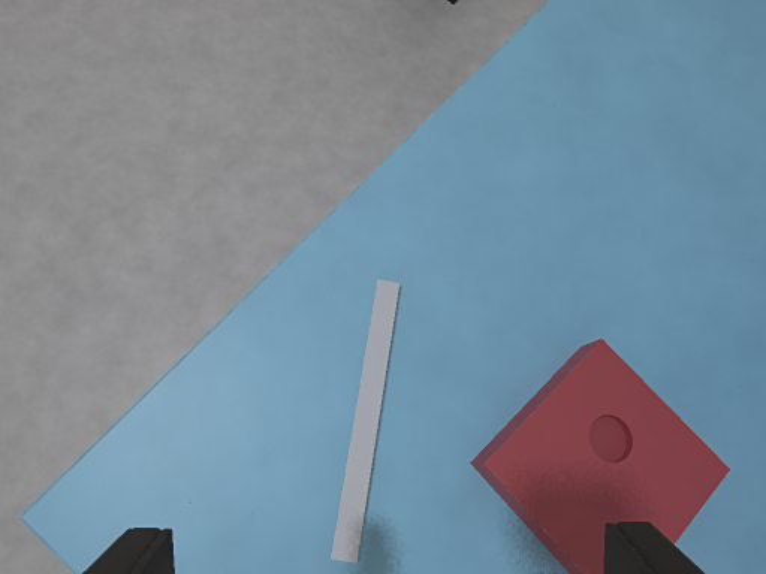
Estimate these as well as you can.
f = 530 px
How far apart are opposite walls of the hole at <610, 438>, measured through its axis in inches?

1.0

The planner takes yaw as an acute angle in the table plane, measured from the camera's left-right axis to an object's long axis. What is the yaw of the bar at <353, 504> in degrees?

81

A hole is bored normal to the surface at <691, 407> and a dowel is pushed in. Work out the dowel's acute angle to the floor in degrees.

90

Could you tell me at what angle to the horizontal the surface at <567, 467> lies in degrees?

0

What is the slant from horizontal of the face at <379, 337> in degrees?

0

